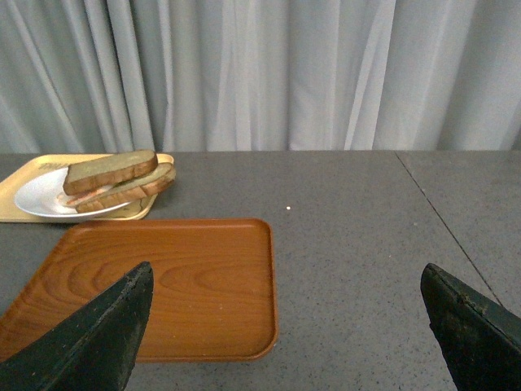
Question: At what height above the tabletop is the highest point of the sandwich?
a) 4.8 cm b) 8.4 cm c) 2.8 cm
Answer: b)

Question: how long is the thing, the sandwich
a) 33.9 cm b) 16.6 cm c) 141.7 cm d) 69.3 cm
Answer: b)

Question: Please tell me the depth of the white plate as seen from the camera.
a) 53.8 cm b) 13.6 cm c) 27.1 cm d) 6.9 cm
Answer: a)

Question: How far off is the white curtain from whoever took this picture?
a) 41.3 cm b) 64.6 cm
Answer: b)

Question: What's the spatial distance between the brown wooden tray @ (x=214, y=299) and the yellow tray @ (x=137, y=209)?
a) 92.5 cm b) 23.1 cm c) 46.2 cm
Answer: b)

